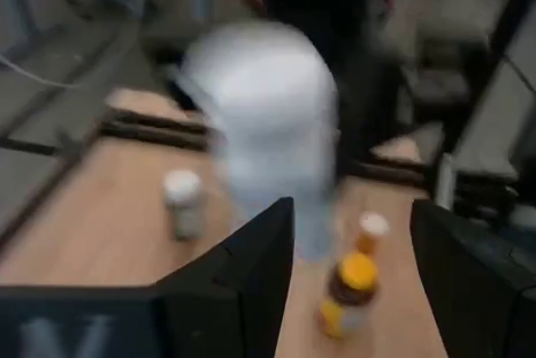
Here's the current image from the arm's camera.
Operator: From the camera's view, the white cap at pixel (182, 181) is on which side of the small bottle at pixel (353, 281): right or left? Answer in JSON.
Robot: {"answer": "left"}
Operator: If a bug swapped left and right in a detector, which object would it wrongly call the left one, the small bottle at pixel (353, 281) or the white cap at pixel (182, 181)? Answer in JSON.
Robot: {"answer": "the small bottle"}
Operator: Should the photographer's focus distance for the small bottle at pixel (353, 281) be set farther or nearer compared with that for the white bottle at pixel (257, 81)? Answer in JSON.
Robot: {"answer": "farther"}
